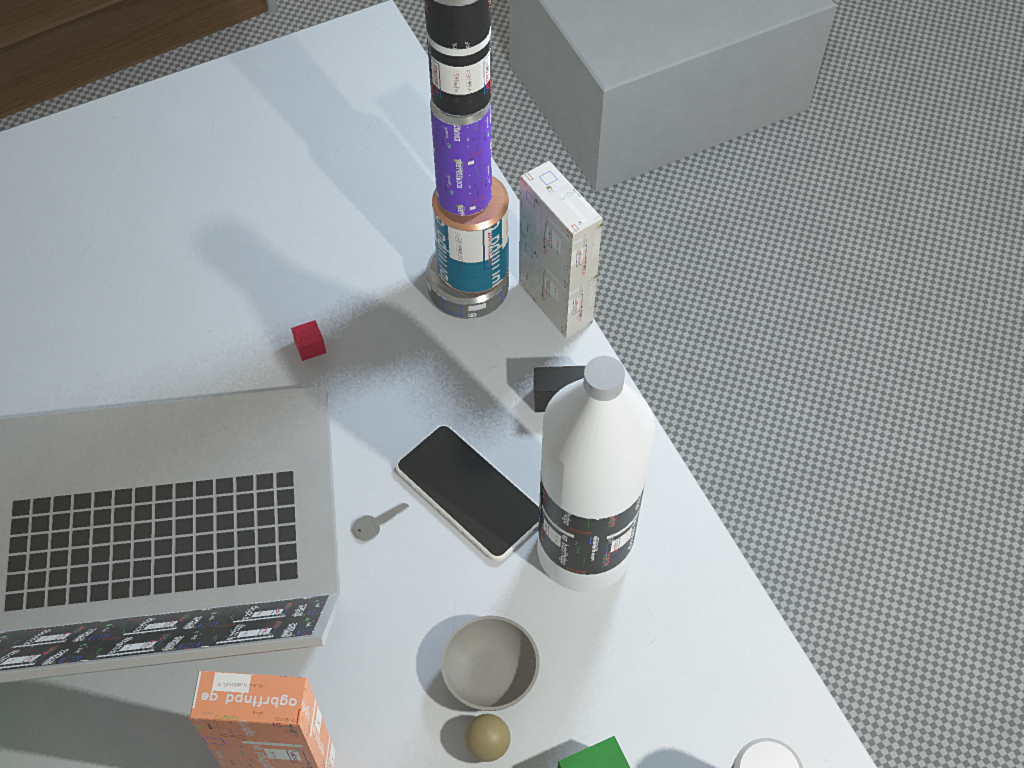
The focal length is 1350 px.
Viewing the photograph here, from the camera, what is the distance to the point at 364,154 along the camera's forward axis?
1506mm

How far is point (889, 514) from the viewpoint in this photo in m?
2.046

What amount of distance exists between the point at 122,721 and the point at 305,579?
0.649 feet

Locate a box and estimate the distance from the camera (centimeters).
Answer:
(260,721), 97.7 centimeters

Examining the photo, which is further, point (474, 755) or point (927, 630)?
point (927, 630)

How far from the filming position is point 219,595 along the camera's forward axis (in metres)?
1.219

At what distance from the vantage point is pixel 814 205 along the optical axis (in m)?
2.357

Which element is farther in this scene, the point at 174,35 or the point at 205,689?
the point at 174,35

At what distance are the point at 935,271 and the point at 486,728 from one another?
1454 mm

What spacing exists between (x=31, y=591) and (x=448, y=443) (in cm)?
40.5

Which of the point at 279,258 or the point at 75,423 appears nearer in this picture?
the point at 75,423

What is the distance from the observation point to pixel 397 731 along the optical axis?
1166mm

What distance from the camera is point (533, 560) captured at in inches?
49.21

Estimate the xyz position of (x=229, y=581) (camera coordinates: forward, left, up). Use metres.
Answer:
(1.225, 0.257, -0.180)

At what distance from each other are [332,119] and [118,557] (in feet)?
1.870

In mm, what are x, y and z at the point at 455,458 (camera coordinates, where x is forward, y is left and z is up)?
(1296, 54, -72)

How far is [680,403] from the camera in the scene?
7.044ft

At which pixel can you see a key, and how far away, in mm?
(374, 524), 1265 mm

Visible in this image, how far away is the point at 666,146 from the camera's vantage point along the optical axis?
92.71 inches
